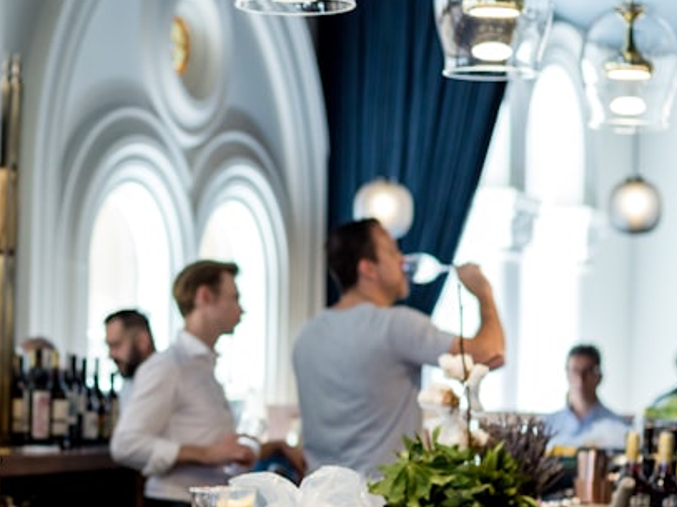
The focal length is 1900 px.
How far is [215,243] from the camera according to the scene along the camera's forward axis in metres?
9.72

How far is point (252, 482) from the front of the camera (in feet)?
11.0

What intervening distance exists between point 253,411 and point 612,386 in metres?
6.59

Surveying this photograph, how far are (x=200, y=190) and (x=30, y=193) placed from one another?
1606 mm

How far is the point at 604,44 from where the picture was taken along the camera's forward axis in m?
5.88

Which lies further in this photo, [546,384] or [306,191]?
[546,384]

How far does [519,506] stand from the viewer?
4021 mm

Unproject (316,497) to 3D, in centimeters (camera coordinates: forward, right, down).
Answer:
(329, -4, 42)

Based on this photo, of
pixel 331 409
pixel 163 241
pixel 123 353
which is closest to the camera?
pixel 331 409

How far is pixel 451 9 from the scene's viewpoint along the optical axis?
4431 mm

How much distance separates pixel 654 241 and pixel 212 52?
25.0ft

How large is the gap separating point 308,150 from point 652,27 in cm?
444

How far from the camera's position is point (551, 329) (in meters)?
15.1

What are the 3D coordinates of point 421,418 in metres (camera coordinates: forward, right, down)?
(5.61, 0.24, 0.49)

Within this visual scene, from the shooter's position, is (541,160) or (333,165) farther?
(541,160)

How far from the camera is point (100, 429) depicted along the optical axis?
7053 mm

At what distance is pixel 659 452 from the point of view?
4.89 m

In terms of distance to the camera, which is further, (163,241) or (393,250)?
(163,241)

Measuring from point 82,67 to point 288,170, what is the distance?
7.00 feet

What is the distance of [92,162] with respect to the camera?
8003 millimetres

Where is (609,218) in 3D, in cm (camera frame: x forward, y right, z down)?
(1459, 205, -26)

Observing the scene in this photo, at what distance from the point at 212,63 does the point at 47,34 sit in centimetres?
161

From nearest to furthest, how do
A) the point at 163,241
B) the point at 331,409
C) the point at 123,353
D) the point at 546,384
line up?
1. the point at 331,409
2. the point at 123,353
3. the point at 163,241
4. the point at 546,384
